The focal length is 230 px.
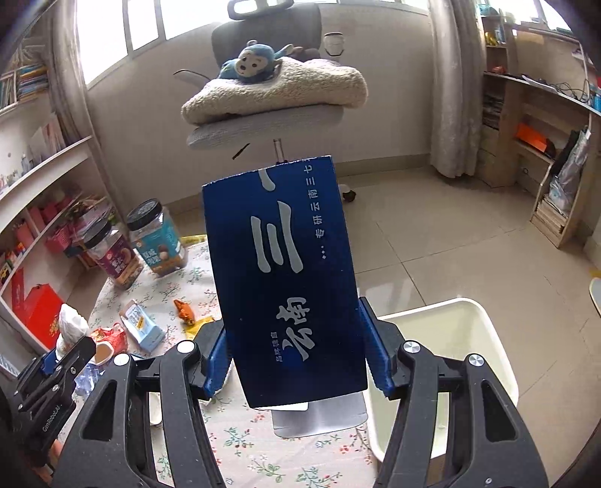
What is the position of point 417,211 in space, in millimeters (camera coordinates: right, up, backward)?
(531, 152, -949)

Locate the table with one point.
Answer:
(263, 451)

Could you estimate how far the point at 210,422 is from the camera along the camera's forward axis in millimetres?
226

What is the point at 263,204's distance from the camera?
0.289 ft

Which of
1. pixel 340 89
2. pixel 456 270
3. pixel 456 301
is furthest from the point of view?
pixel 456 270

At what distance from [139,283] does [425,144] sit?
1610 mm

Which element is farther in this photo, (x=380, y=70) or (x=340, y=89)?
(x=380, y=70)

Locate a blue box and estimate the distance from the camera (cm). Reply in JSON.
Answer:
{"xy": [286, 278], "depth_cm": 8.9}

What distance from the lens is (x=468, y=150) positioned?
3.237 feet

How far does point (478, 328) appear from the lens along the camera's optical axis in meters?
0.278

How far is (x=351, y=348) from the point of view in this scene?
0.298 ft

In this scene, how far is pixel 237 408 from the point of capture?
9.60 inches

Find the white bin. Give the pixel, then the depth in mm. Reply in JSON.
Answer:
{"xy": [485, 338], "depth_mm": 258}

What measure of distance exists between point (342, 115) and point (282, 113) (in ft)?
0.553

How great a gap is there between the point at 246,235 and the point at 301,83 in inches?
22.09

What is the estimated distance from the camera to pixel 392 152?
127.1cm

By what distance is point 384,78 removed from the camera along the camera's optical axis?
3.225ft

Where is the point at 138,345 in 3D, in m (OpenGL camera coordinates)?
(-0.310, -0.191, -0.331)

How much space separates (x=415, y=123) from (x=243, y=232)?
1.488 m

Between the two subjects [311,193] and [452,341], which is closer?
[311,193]
